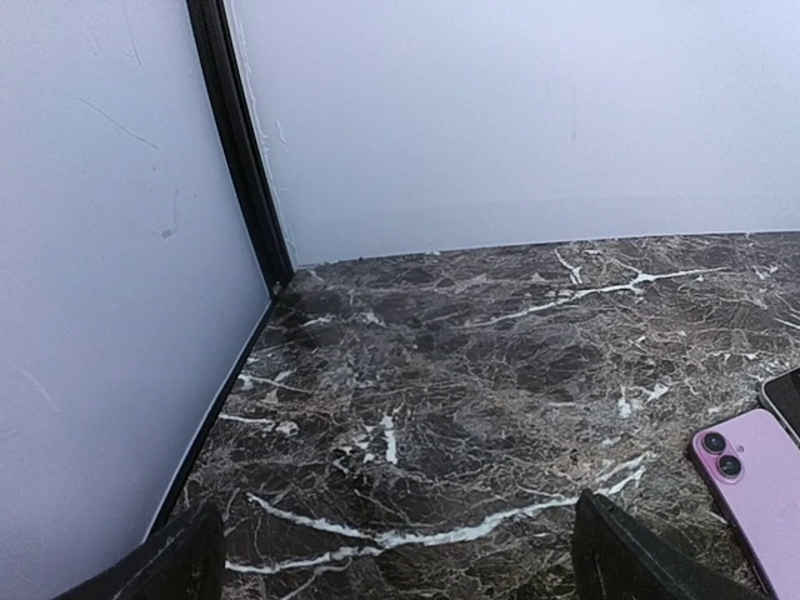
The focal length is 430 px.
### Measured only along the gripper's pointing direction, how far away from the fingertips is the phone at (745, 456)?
2.4 in

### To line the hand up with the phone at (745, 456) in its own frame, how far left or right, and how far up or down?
right: 7.8 in and down: 2.5 in

